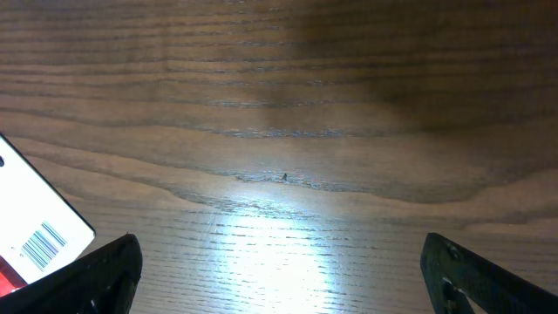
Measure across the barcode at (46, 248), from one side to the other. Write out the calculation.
Physical size ≈ 2.2 cm
Edge pixels: (32, 235), (55, 256)
Size in pixels = sqrt((55 - 32)^2 + (256 - 235)^2) = 31 px
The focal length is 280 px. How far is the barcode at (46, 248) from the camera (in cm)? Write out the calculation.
Depth = focal length * physical size / size in pixels = 280 * 2.2 / 31 = 19.9 cm
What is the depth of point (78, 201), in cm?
19.4
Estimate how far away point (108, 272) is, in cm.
7.8
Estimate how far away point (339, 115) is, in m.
0.149
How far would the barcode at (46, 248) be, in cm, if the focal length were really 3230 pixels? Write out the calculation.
Depth = focal length * physical size / size in pixels = 3230 * 2.2 / 31 = 229.2 cm
